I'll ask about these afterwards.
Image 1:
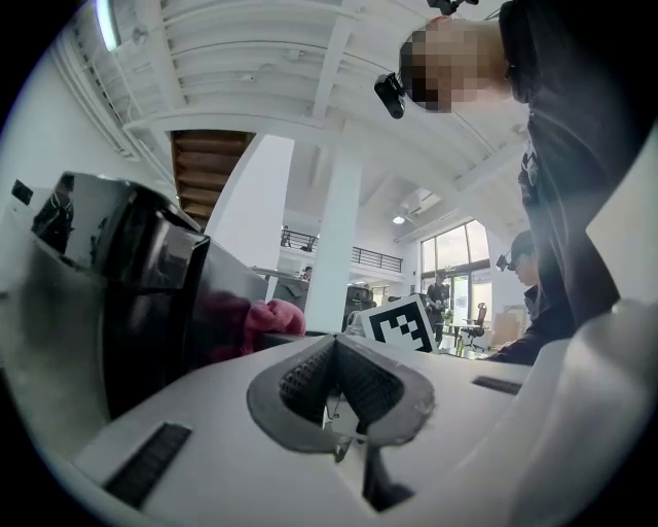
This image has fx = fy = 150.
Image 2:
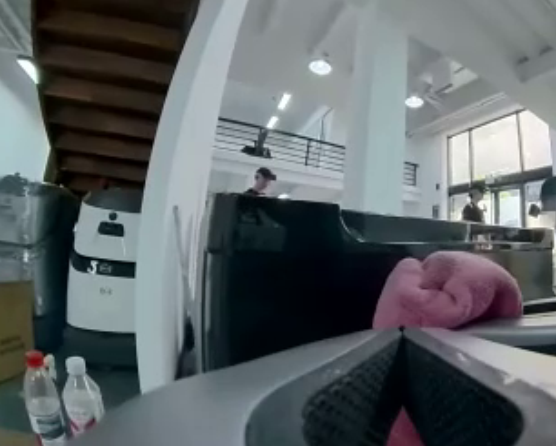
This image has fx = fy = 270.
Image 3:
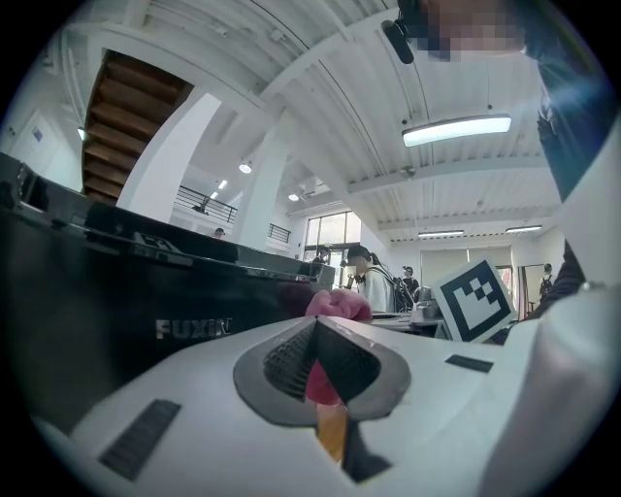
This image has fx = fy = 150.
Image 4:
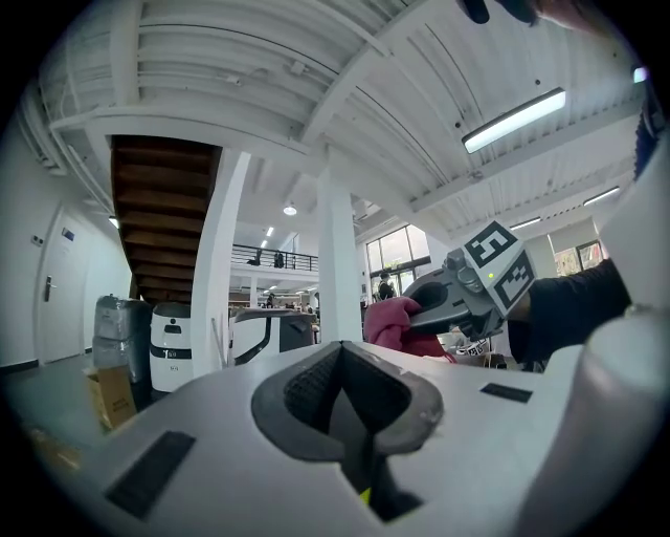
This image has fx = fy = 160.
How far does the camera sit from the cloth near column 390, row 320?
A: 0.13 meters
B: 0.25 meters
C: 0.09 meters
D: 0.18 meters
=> D: 0.18 meters
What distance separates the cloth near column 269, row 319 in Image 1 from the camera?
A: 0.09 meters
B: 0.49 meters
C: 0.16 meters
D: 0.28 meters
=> C: 0.16 meters
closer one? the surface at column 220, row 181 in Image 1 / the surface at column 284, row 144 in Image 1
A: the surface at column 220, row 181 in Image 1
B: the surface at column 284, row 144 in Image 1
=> A: the surface at column 220, row 181 in Image 1
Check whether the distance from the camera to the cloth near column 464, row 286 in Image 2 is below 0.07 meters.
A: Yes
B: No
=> B: No
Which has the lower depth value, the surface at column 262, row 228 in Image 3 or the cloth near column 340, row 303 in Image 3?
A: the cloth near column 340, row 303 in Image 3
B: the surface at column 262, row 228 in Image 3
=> A: the cloth near column 340, row 303 in Image 3
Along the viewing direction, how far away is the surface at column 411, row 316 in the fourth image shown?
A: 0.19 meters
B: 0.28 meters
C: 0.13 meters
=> A: 0.19 meters
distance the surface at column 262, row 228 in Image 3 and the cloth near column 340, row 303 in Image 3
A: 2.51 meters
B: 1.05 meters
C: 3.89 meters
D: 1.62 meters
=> B: 1.05 meters
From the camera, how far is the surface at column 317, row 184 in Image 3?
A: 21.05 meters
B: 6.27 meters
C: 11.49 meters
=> B: 6.27 meters
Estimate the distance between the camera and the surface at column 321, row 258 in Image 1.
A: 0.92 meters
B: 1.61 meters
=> A: 0.92 meters
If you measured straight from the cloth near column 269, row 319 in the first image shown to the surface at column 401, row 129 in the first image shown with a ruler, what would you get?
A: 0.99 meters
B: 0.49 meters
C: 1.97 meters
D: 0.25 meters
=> C: 1.97 meters
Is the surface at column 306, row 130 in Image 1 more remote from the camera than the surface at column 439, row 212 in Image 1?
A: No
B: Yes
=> A: No
